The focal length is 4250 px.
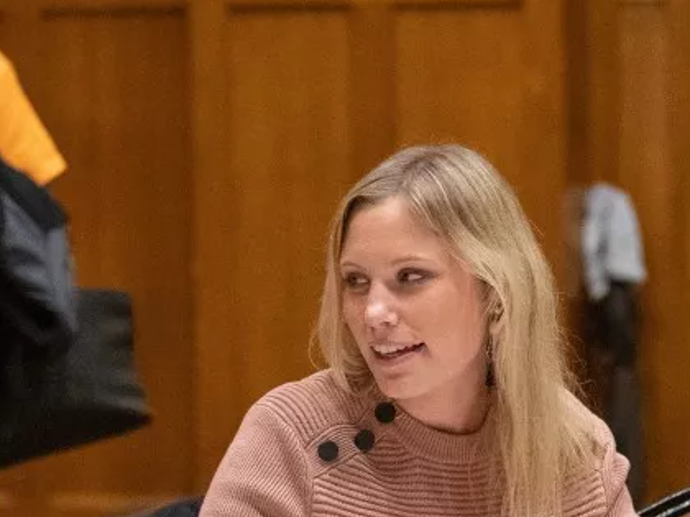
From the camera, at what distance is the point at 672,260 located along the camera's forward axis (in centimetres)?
1082

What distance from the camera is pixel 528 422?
503 cm

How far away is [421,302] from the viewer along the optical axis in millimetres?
4960

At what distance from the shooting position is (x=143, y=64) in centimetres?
1112

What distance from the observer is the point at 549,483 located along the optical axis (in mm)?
5002

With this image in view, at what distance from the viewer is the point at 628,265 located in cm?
1071

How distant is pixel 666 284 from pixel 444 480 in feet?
19.3

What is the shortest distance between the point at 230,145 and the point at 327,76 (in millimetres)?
317

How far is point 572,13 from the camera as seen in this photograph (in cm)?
1081

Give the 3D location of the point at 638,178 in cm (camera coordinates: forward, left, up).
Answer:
(1099, -76, 21)

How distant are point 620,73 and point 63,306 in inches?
148

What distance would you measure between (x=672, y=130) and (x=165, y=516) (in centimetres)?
528

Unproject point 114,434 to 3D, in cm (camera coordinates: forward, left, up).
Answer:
(764, 41, -32)

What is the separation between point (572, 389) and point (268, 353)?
5.46m

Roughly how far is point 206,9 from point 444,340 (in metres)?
5.86

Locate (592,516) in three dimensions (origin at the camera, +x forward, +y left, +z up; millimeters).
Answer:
(5114, -298, -311)

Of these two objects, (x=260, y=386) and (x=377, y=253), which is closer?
(x=377, y=253)

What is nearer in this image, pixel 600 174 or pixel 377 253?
pixel 377 253

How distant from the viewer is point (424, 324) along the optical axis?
494cm

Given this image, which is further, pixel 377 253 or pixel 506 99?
pixel 506 99

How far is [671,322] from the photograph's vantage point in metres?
10.8
